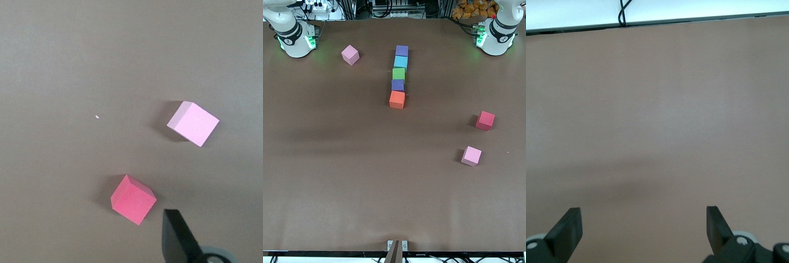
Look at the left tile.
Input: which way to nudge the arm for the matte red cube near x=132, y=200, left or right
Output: Going by the photo, right.
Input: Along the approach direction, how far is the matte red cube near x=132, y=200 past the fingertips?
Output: Looks like 403 millimeters.
